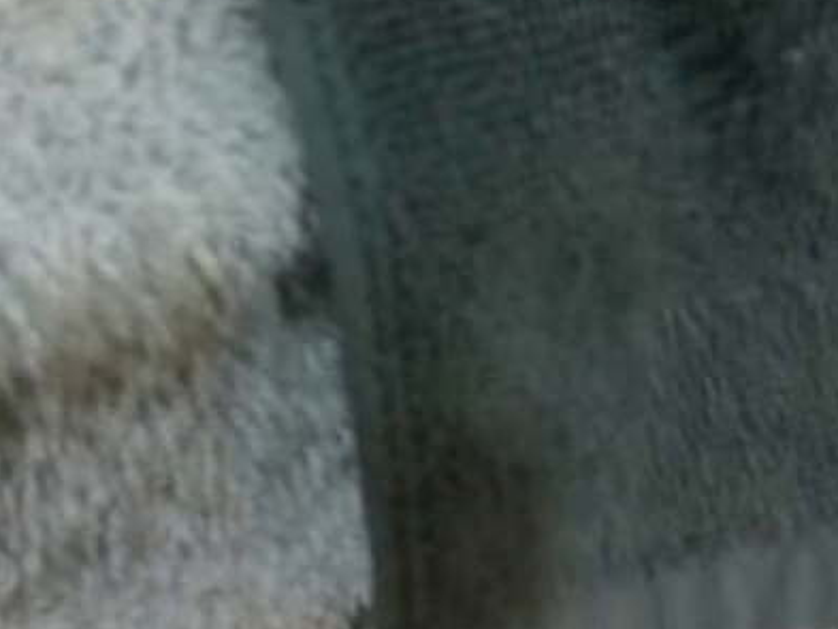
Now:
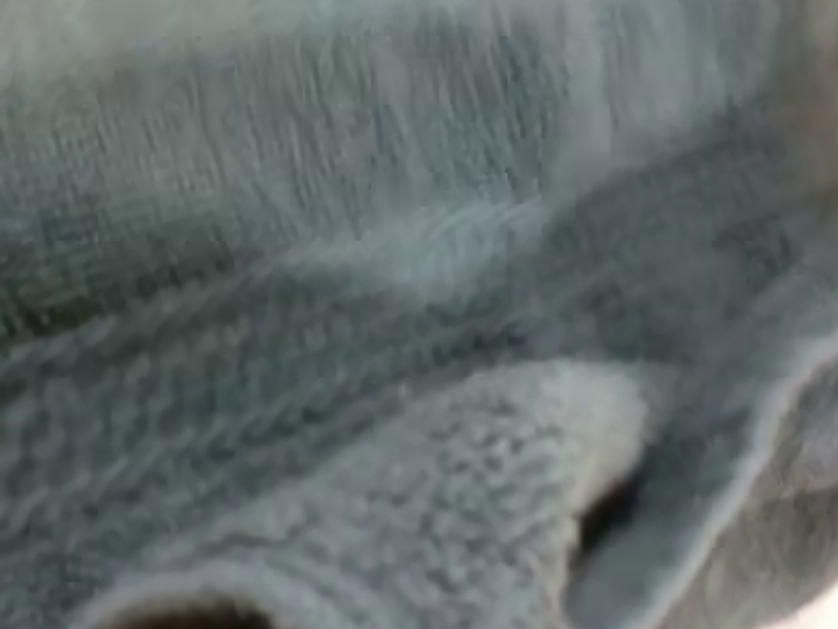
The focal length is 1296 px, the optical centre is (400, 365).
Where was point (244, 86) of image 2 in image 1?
out of view
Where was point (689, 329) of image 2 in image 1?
out of view
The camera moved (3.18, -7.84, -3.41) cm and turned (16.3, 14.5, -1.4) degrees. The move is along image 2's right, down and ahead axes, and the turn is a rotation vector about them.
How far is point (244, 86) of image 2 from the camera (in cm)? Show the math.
Same point in image 1: out of view, so can't triangulate
Depth ≈ 12.6 cm
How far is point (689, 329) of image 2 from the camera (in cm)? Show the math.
Same point in image 1: out of view, so can't triangulate
Depth ≈ 18.9 cm
